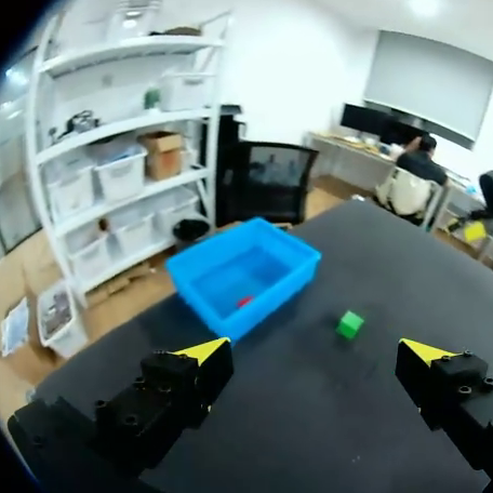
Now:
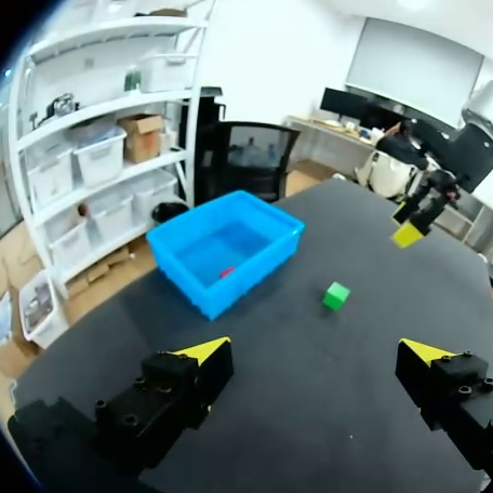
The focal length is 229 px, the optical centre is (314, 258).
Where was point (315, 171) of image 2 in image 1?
[335, 187]
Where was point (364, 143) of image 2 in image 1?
[384, 159]
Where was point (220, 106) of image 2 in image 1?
[239, 124]
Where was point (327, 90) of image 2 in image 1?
[345, 106]
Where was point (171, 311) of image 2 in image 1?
[190, 336]
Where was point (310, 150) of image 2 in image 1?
[331, 166]
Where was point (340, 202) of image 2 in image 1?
[358, 226]
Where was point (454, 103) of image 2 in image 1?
[471, 114]
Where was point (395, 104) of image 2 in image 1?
[413, 118]
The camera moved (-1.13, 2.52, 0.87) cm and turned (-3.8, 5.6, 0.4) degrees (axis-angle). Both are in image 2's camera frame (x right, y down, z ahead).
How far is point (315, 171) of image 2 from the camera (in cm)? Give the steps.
Same point in image 1: (335, 187)
Lens distortion: small
With the camera's turn undone = (335, 187) rotated by (3.8, -5.6, -0.4) degrees = (312, 170)
Shift in x = 312 − 315 = -3 px, too small to triangulate
Depth ≈ 296.7 cm
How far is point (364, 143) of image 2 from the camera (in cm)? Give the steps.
Same point in image 1: (384, 159)
Lens distortion: too large to triangulate
Depth ≈ 222.2 cm
